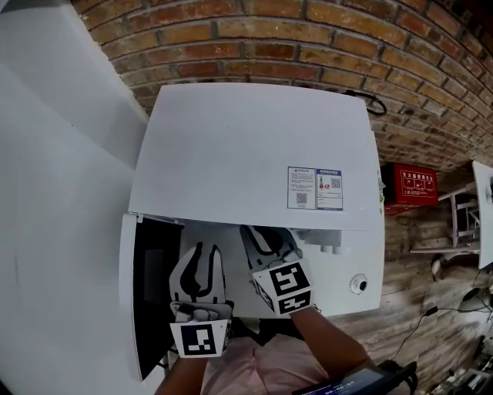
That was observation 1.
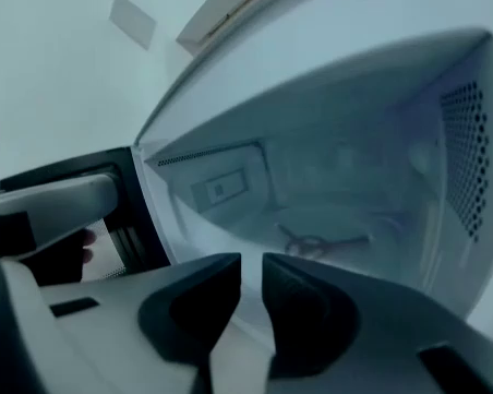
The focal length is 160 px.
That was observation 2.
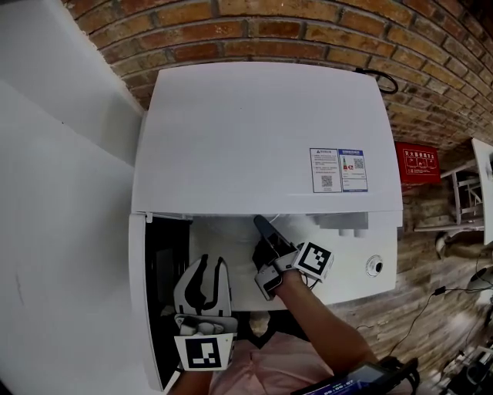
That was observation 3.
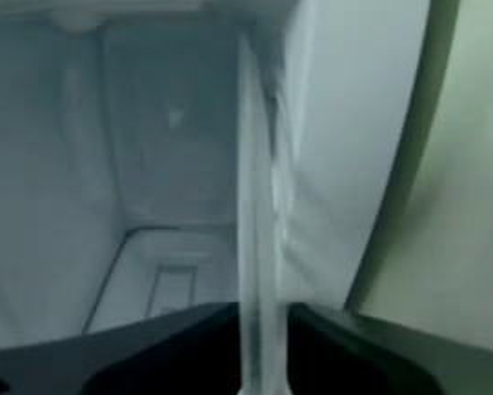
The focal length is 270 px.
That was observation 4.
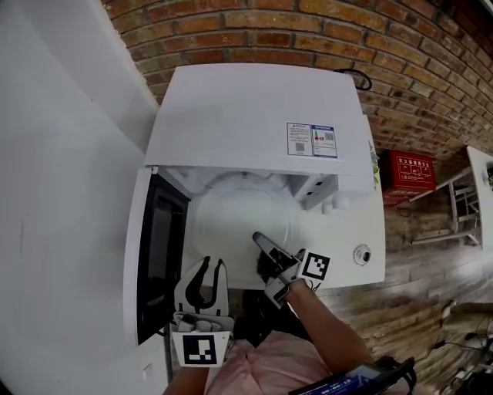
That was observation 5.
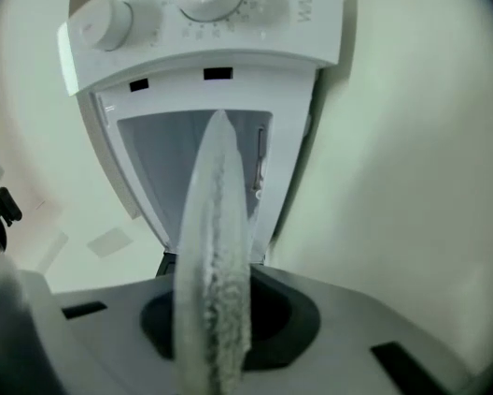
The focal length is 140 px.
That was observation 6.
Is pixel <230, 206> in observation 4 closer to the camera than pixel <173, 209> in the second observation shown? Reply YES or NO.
NO.
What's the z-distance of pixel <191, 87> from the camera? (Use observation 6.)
About 9.8 cm.
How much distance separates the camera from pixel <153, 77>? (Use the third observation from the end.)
About 26.0 cm.
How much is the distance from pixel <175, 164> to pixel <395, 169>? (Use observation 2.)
About 35.3 cm.
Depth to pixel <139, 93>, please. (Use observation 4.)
About 26.7 cm.
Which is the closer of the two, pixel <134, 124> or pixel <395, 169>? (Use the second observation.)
Pixel <395, 169>.
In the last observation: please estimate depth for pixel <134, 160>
About 15.7 cm.
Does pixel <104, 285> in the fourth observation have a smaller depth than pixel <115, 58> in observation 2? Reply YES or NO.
YES.
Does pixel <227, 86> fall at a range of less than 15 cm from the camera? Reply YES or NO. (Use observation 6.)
YES.
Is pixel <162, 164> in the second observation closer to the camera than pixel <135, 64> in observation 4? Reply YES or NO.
YES.
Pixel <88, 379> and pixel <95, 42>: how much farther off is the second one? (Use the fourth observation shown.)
About 17.0 cm.
